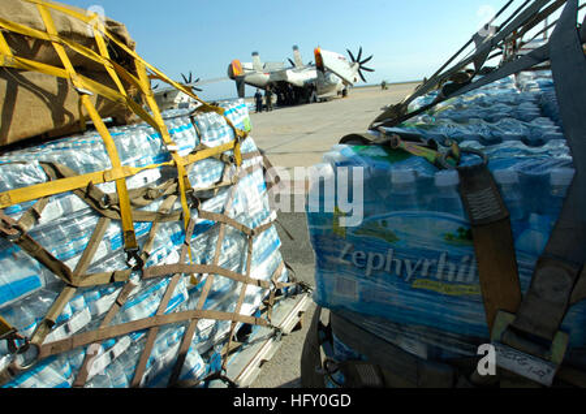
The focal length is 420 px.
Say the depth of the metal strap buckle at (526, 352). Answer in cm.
53.2 cm
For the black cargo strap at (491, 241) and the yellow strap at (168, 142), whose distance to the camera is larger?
the yellow strap
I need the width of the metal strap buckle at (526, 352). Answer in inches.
3.7 in
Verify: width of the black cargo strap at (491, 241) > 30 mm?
yes
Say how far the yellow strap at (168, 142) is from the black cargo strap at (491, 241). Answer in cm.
65.5 cm
